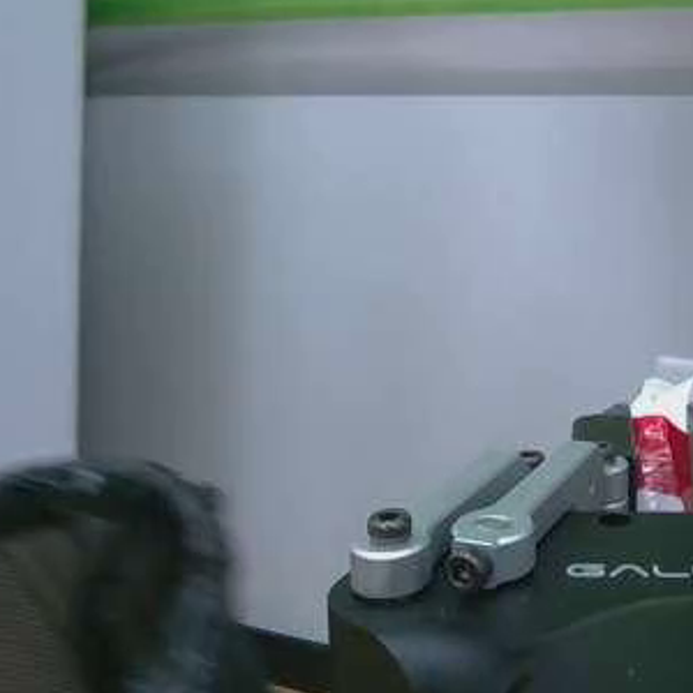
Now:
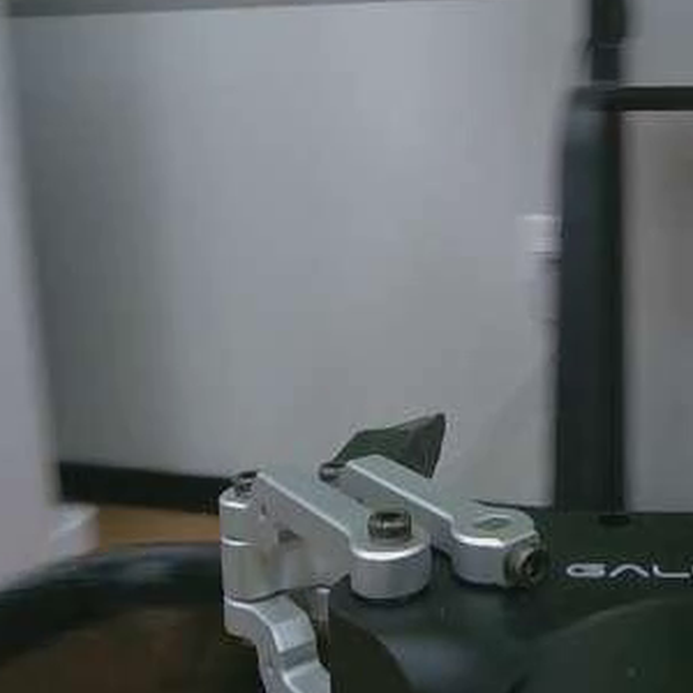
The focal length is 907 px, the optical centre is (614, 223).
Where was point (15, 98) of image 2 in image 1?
[103, 184]
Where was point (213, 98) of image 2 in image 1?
[312, 195]
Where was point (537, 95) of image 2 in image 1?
[687, 213]
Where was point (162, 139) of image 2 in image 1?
[253, 239]
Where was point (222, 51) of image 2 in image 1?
[328, 144]
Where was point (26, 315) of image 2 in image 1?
[72, 441]
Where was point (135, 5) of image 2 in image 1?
[238, 90]
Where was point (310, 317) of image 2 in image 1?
[398, 457]
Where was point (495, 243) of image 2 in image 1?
[624, 387]
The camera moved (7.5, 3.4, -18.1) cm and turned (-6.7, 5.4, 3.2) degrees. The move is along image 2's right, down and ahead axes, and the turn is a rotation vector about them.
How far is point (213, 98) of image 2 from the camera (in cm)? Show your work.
Match in image 1: (312, 195)
Lens distortion: small
Corrected for the turn = (312, 195) rotated by (6.7, -5.4, -3.2) degrees = (206, 105)
Parallax in x = 206 - 213 = -7 px, too small to triangulate
Depth by eye ~ 115.1 cm
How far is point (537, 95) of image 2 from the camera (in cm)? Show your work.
Match in image 1: (687, 213)
Lens distortion: small
Corrected for the turn = (687, 213) rotated by (6.7, -5.4, -3.2) degrees = (598, 105)
Parallax in x = 598 - 537 = 61 px
Pixels from centre = 598 - 614 = -16 px
Depth = (focal length * move right - pixels from centre * move ahead) / parallax = (907 * 7.5 - (-16) * (-18.1)) / 61 = (6802.5 - 289.6) / 61 = 6512.9 / 61 = 106.8 cm
